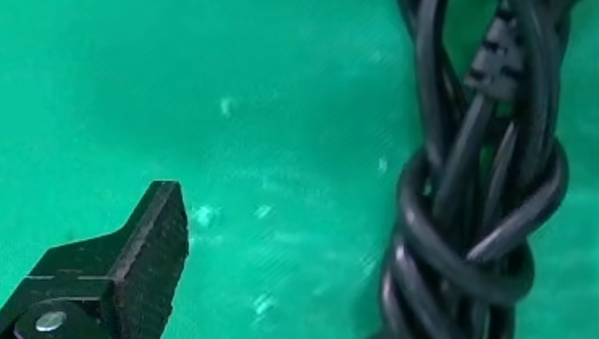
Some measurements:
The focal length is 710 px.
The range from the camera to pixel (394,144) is 8 inches.
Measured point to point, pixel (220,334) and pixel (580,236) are 4 inches apart.
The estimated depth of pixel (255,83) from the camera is 8 inches.
